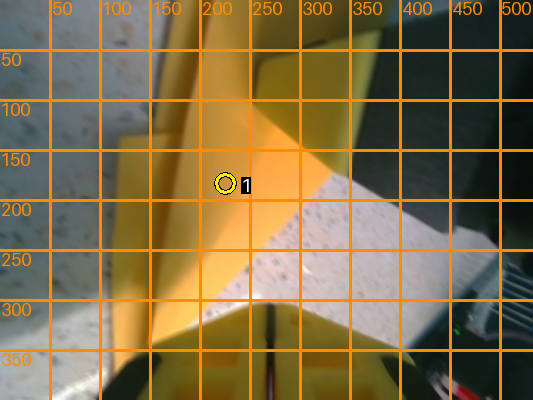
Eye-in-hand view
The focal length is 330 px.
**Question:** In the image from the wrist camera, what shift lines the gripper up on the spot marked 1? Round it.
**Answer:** left: 2 centimetres, then up: 3 centimetres

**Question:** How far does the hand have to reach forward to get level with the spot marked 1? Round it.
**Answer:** around 3 centimetres

